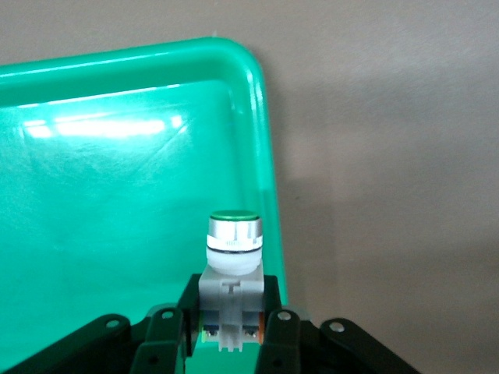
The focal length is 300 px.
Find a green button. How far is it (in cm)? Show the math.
Pixel: (236, 216)
Endpoints: (211, 215), (257, 215)
Apparent size = 257 - 211 = 46 px
Real size ≈ 2.2 cm
Depth = focal length * real size / apparent size = 300 * 2.2 / 46 = 14.3 cm
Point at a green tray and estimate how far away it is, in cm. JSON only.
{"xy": [129, 143], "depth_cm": 21.1}
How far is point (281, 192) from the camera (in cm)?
22.3
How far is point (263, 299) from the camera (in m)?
0.14
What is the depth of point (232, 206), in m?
0.22
